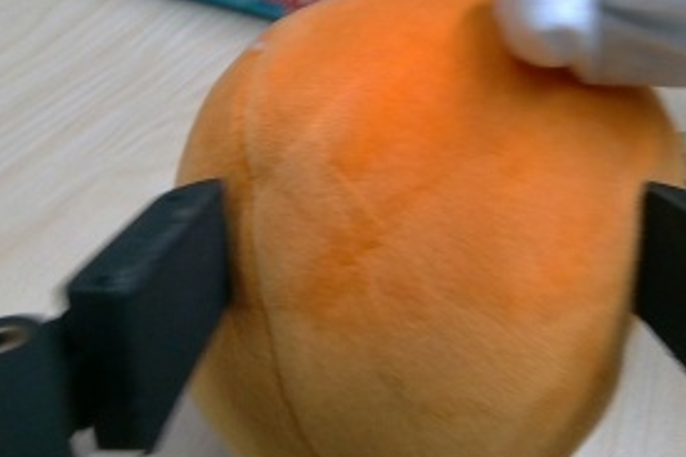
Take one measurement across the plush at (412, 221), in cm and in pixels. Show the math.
True size ≈ 6.3 cm
Opposite edges: (229, 221), (640, 221)
Size in pixels = 640 - 229 = 411 px
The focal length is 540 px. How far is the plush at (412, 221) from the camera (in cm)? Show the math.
Distance = focal length * true size / size in pixels = 540 * 6.3 / 411 = 8.3 cm
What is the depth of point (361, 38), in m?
0.083
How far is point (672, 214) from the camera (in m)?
0.078
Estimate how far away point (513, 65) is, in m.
0.084
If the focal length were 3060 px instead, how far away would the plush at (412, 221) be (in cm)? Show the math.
Distance = focal length * true size / size in pixels = 3060 * 6.3 / 411 = 46.9 cm
